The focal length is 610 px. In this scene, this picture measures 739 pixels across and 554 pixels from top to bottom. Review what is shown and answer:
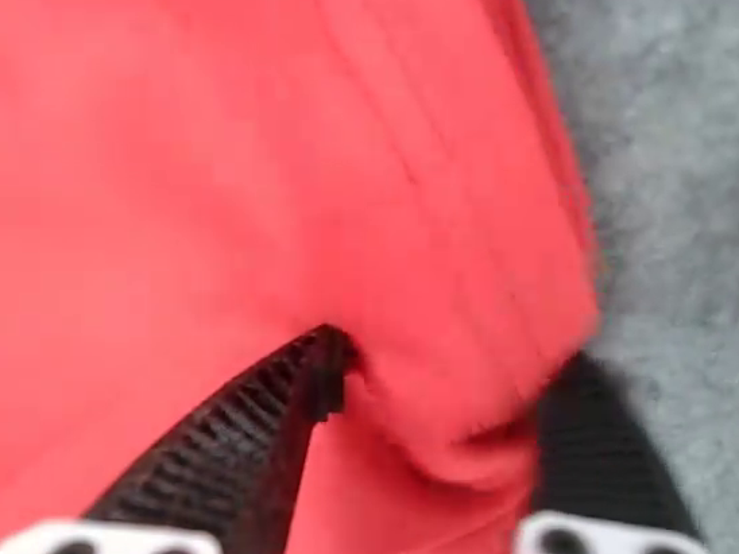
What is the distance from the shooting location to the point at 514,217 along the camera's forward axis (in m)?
0.11

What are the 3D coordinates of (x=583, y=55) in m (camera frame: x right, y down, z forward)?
(0.034, -0.035, 0.097)

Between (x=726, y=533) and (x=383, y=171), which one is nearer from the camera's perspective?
(x=383, y=171)

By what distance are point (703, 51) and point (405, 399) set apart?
80 millimetres

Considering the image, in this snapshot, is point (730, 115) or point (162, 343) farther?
point (162, 343)

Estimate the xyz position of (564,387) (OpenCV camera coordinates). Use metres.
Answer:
(0.035, 0.020, 0.109)

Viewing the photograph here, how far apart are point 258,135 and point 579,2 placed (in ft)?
0.19

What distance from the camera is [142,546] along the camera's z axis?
7.6cm

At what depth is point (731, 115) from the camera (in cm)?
9.8

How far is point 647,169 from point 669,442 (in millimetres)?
59

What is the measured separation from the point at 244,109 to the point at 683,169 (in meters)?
0.08

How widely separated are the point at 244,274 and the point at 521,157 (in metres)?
0.06

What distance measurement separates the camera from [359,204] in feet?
0.37

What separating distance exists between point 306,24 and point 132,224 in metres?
0.05

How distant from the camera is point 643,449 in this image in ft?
0.30

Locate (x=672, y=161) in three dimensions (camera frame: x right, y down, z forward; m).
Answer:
(0.051, -0.019, 0.102)

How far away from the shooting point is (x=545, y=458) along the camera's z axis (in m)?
0.09

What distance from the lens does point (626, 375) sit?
0.12 m

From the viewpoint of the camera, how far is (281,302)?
0.411 feet

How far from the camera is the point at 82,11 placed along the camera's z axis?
0.341ft
